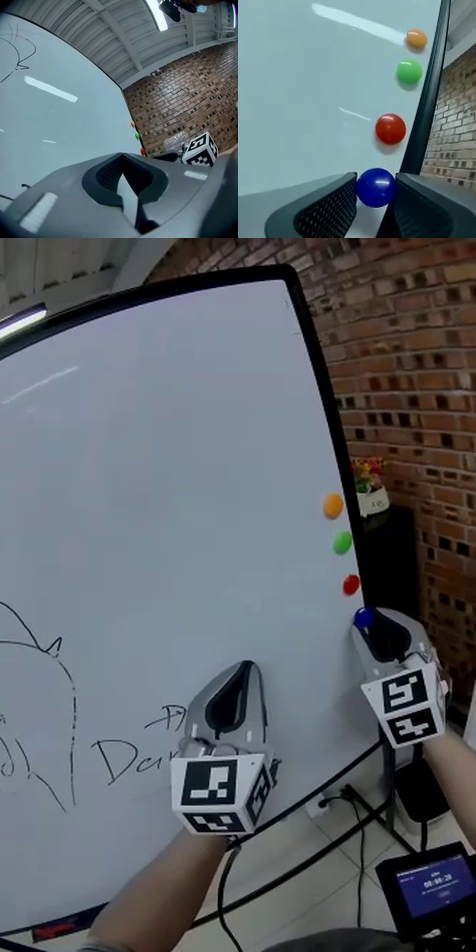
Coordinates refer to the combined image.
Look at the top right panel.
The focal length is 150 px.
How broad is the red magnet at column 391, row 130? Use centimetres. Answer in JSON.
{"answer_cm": 2.9}
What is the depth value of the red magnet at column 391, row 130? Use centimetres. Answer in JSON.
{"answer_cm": 13.7}
